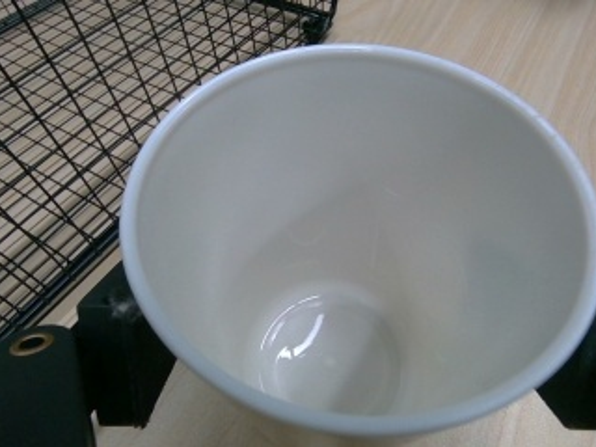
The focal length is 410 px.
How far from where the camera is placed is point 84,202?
0.625ft

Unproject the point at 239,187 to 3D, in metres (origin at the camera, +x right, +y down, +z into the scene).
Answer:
(-0.012, -0.007, 0.082)

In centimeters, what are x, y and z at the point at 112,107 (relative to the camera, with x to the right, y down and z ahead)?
(-10.1, -6.3, 22.0)

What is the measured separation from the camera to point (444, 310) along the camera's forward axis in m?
0.092

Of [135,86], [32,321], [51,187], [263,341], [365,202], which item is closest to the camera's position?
[365,202]

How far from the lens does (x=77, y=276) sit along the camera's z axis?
0.166 metres

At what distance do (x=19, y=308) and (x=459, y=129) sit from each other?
0.169 m

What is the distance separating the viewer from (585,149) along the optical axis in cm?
20.1

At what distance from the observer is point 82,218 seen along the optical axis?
0.186 metres

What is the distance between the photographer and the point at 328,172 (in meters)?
0.091

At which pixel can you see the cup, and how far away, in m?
[362,243], 0.112 m

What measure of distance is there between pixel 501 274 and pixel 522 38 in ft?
0.837

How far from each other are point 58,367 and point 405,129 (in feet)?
0.231

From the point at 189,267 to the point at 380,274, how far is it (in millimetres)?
66

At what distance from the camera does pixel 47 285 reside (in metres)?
0.160

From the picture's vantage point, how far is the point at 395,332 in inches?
4.96

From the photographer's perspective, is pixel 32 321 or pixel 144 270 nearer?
pixel 144 270
